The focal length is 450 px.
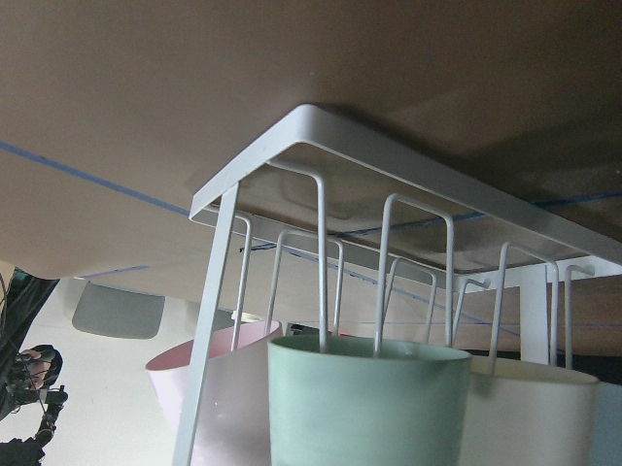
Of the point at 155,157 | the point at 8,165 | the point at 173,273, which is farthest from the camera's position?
the point at 173,273

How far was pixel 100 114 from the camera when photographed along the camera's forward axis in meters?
0.185

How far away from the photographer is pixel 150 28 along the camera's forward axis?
5.23 inches

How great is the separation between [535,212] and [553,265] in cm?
5.7

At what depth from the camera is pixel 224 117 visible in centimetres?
17.7

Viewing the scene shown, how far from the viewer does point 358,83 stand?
0.146 metres

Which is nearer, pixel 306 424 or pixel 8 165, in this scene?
pixel 306 424

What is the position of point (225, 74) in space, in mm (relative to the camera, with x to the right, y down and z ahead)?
(-28, -54, 150)

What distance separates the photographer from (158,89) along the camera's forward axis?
16.3 cm

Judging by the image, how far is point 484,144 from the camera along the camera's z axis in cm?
17.3

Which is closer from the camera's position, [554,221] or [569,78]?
[569,78]

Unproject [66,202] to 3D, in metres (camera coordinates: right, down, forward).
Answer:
(-0.165, -0.022, 0.304)

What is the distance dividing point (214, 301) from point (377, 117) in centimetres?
9.9

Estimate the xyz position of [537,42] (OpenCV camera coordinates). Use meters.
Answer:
(0.061, -0.052, 0.120)

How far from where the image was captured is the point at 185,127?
0.187 m

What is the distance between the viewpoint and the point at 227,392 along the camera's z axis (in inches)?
8.61

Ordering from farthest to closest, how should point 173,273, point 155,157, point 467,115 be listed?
point 173,273 > point 155,157 > point 467,115

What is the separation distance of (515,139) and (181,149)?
141 millimetres

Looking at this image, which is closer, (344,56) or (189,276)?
(344,56)

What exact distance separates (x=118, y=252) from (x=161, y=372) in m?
0.250

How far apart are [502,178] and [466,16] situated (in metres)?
0.099

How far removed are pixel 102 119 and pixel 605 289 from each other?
1.242ft

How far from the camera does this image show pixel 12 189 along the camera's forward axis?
0.953 ft
